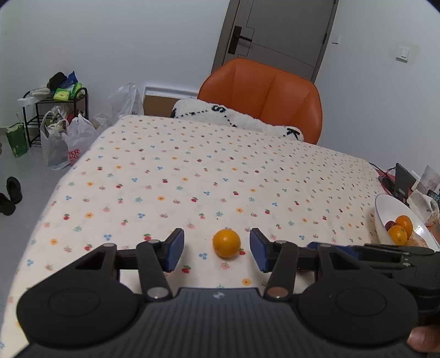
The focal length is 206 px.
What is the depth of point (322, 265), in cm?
7.4
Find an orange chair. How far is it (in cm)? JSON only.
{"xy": [264, 96], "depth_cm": 74.4}
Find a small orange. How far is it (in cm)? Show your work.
Pixel: (226, 243)
Endpoints: (226, 228), (226, 259)
Size in the image = 259 − 228 = 31 px
Real size ≈ 2.7 cm
Depth = focal length × real size ÷ size in the image = 206 × 2.7 ÷ 31 = 17.9 cm
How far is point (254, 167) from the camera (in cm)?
32.2
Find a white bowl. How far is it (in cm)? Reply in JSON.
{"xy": [385, 205], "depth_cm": 28.0}
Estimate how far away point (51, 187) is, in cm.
107.7
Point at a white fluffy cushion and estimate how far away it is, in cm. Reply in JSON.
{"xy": [234, 115], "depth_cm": 68.7}
